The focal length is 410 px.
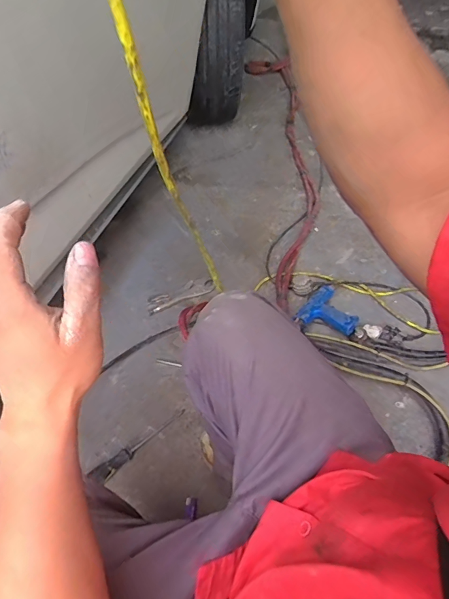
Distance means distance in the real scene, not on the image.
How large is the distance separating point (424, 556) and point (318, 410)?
8.74 inches

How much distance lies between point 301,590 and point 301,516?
0.327 ft

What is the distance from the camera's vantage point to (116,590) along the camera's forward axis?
1.254 feet

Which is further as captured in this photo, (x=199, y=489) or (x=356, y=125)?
(x=199, y=489)

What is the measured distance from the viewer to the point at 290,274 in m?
1.190

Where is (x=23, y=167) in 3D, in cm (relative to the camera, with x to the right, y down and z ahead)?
(-32.0, -21.0, 65.0)

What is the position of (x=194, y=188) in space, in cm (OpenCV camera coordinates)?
(-10.1, -37.7, 139.4)

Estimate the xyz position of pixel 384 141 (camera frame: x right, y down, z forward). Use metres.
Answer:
(0.110, -0.109, 0.281)

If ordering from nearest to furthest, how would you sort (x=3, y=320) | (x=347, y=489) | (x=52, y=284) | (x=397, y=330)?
(x=3, y=320) < (x=347, y=489) < (x=52, y=284) < (x=397, y=330)

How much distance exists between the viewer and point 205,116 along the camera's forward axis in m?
1.450

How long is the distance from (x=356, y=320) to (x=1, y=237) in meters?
0.950

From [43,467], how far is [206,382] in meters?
0.294

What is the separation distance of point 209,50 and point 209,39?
37 mm

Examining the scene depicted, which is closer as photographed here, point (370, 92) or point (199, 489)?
point (370, 92)

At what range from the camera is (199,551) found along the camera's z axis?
0.414m

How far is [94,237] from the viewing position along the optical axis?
987 mm

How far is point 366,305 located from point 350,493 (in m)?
0.814

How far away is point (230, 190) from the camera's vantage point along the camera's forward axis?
57.94 inches

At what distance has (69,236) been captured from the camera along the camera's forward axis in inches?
33.73

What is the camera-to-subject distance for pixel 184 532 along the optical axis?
424 millimetres

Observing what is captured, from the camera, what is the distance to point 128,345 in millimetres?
1055

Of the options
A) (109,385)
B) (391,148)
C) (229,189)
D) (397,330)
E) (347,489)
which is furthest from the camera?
(229,189)

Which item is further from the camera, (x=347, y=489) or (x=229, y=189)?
(x=229, y=189)
